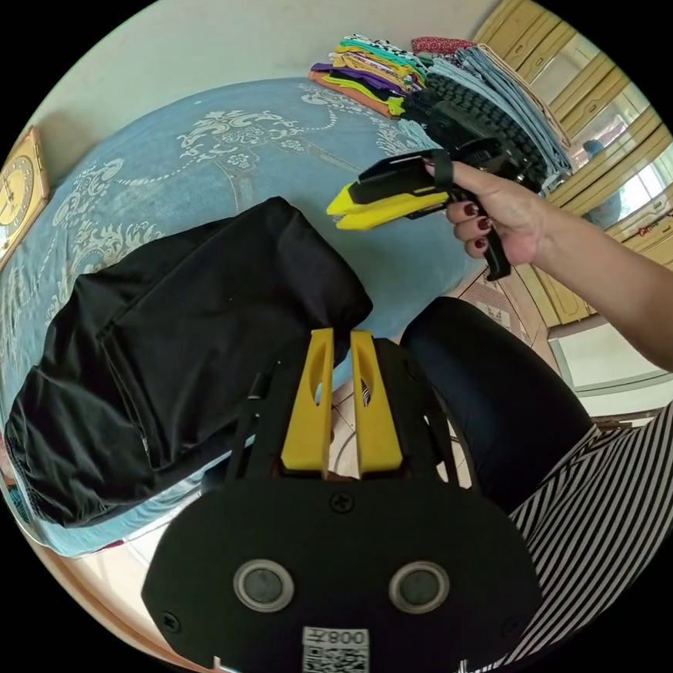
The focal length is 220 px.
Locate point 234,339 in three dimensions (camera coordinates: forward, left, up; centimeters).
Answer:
(17.5, 8.7, -0.2)

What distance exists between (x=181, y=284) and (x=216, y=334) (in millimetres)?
61

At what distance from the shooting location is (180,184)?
0.690 ft

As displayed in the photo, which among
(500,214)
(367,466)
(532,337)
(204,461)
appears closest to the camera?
(367,466)

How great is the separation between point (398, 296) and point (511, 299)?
1099 mm

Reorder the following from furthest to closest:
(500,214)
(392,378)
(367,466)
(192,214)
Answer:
1. (192,214)
2. (500,214)
3. (392,378)
4. (367,466)

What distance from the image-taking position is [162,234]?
0.628 ft

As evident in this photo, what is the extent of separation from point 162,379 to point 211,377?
0.052 m

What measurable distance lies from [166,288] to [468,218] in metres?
0.266

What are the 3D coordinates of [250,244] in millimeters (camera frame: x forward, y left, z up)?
(189, 83, 89)

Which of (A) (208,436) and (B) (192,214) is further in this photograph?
(B) (192,214)

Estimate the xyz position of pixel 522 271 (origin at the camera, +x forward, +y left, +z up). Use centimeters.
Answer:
(94.8, -108.8, 38.9)

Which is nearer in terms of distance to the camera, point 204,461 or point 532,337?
point 204,461

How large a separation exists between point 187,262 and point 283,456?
7.65 inches

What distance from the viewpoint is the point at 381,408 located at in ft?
0.255

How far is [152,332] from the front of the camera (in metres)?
0.164

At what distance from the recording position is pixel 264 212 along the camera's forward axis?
0.195 meters

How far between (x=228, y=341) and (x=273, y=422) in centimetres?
12.3

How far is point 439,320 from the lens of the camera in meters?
0.239

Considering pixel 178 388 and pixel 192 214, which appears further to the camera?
pixel 192 214

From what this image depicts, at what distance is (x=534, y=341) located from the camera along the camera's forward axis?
0.906 m

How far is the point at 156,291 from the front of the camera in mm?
162

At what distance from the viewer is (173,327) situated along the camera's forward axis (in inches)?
6.37
